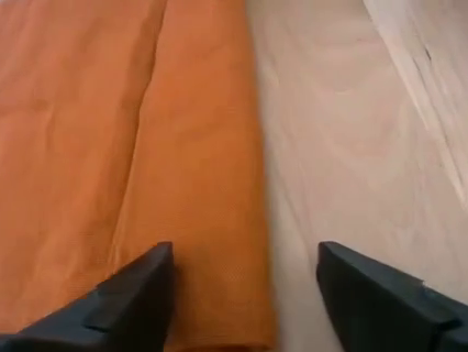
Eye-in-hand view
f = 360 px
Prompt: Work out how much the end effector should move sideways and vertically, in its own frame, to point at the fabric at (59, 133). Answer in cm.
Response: Left 7.7cm, up 3.0cm

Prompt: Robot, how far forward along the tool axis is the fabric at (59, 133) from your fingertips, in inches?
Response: Roughly 2.3in

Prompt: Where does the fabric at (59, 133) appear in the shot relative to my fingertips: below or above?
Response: Above

